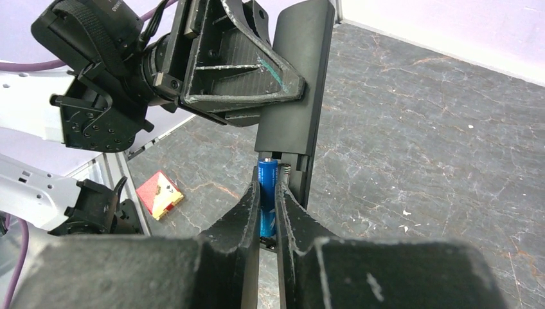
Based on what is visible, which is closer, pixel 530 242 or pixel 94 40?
pixel 94 40

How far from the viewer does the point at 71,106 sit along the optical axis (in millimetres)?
251

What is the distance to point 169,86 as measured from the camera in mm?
183

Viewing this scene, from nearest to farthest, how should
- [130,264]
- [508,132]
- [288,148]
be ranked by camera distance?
1. [130,264]
2. [288,148]
3. [508,132]

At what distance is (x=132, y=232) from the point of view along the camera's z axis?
489mm

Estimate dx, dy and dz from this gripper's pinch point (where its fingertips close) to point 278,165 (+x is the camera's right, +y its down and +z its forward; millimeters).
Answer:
(6, -11, 7)

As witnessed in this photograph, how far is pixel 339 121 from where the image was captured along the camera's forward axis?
0.556 m

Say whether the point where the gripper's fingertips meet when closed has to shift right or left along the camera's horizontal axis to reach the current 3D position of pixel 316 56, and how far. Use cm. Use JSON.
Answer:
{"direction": "right", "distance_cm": 2.7}

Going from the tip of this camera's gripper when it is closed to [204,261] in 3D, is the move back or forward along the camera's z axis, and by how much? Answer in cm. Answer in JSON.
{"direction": "back", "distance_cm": 10.8}

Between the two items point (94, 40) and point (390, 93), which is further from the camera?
point (390, 93)

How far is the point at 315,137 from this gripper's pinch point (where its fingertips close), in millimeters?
38

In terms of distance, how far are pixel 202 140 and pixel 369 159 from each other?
36.7 centimetres

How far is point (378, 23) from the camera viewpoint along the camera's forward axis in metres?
0.731

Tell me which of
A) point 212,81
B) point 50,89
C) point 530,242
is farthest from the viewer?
point 530,242

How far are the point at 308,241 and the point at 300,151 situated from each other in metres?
0.081

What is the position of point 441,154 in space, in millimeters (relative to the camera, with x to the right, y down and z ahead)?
(278, -1, 450)

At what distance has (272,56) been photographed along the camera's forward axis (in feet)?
0.534

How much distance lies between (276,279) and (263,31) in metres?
0.329

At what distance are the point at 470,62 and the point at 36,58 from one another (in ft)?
2.823

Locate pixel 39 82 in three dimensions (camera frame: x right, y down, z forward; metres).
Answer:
(-0.212, -0.067, 0.252)

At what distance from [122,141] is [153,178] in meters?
0.305

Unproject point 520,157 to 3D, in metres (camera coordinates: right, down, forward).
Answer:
(0.374, 0.003, 0.412)

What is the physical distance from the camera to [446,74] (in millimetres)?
558

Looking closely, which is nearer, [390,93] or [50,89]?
[50,89]

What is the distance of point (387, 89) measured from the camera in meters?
0.575

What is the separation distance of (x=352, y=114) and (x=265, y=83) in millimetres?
430

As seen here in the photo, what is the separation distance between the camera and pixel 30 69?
0.831 feet
